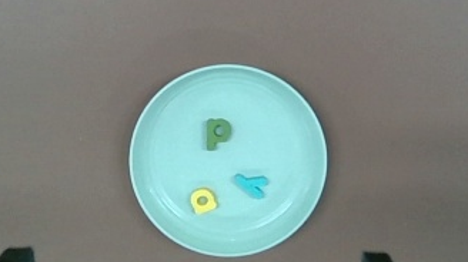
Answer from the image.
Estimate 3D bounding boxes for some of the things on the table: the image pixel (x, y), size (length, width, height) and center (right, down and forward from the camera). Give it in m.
turquoise plate: [226, 160]; [0.195, 0.194, 0.019]; [-0.006, 0.030, 0.578] m

